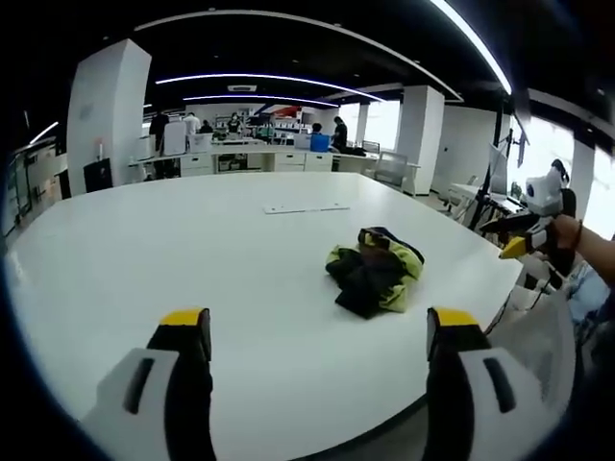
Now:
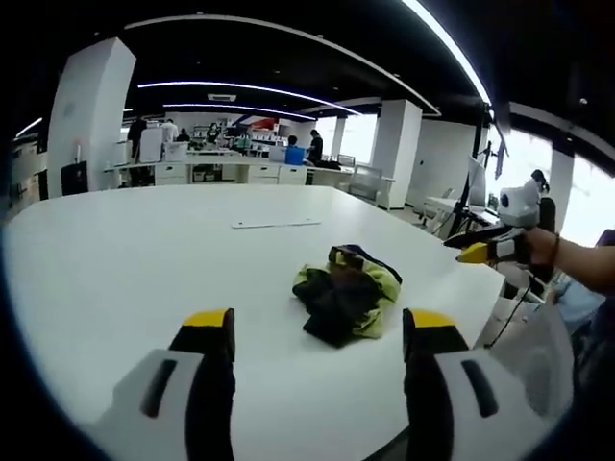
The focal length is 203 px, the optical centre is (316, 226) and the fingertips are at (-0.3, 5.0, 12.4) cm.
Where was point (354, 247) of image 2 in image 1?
[381, 229]
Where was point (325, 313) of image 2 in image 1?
[355, 288]
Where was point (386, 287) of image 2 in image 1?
[410, 266]
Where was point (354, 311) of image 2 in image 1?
[380, 286]
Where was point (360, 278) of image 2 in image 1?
[387, 257]
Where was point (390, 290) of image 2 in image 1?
[413, 268]
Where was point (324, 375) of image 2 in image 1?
[353, 343]
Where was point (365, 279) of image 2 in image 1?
[391, 259]
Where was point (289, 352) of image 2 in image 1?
[322, 323]
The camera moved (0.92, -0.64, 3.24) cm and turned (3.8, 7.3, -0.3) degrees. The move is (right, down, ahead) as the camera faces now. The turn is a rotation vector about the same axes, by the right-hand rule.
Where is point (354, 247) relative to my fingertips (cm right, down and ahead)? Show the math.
Match in image 1: (381, 229)
Lens distortion: small
Corrected for the turn = (381, 229) rotated by (-3.8, -7.3, 0.3) degrees = (354, 242)
Parallax in y = 242 - 247 = -5 px, too small to triangulate
Depth ~ 36.4 cm
Right of the camera = (x - centre x) * depth / focal length = (354 - 316) * 36.4 / 203 = 6.8 cm
Down from the camera = (y - centre y) * depth / focal length = (247 - 226) * 36.4 / 203 = 3.8 cm
From the fingertips = (right, down, depth) - fingertips = (6.8, 3.8, 36.4) - (-0.3, 5.0, 12.4) = (7.1, -1.2, 24.0) cm
Between the fingers? no
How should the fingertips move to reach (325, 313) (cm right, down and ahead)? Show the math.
Match in image 1: (355, 288)
Lens distortion: too large to triangulate
Depth ~ 26.0 cm
Right of the camera ~ 1.2 cm
Down from the camera ~ 11.9 cm
From the fingertips = (right, down, depth) - fingertips = (1.2, 11.9, 26.0) - (-0.3, 5.0, 12.4) = (1.5, 6.9, 13.6) cm
Between the fingers? no
